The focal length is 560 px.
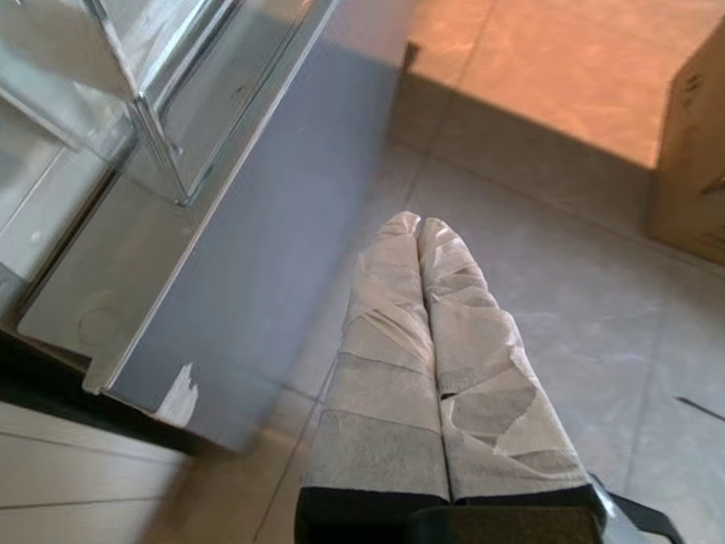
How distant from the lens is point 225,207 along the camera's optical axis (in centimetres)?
36.0

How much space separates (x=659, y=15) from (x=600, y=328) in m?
0.94

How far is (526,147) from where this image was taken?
51.28 inches

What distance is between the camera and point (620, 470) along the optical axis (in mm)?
1049

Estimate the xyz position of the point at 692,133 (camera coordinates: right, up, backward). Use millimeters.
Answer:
(676, 283, -1122)

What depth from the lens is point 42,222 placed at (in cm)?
29.9

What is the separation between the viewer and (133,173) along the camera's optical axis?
0.34 m

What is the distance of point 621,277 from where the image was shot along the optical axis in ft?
3.92

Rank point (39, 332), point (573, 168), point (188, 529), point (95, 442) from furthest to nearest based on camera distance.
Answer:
point (573, 168)
point (188, 529)
point (95, 442)
point (39, 332)

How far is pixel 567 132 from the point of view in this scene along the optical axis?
1.32 m

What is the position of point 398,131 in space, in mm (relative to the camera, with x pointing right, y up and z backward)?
(83, 327, -1294)

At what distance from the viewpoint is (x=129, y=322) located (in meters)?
0.31

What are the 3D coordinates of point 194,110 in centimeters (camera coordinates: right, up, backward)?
(-10.9, 10.5, -36.1)

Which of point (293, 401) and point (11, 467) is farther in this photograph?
point (293, 401)

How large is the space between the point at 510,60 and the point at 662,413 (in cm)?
89.7

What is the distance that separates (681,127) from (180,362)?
120.5cm

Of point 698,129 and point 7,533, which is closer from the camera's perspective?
point 7,533

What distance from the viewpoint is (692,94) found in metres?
1.17

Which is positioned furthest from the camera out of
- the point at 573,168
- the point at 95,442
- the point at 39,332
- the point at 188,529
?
the point at 573,168

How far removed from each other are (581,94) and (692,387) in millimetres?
732

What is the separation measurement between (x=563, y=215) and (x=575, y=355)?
32.0cm

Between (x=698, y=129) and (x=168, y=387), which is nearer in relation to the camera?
(x=168, y=387)

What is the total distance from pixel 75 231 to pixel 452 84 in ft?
3.88
